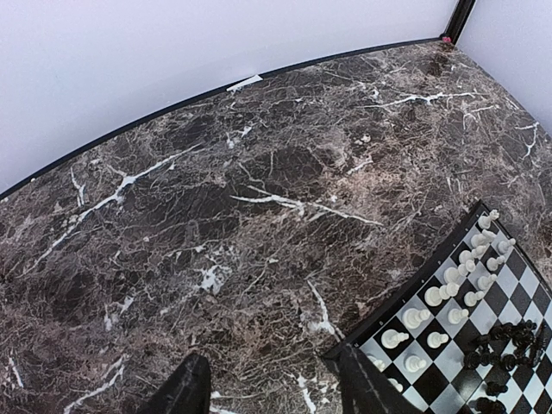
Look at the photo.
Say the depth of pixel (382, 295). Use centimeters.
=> Roughly 27.6 centimeters
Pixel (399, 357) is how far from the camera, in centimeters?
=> Roughly 23.0 centimeters
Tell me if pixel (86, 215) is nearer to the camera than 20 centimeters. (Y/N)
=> N
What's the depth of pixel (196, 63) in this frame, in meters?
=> Roughly 0.382 meters
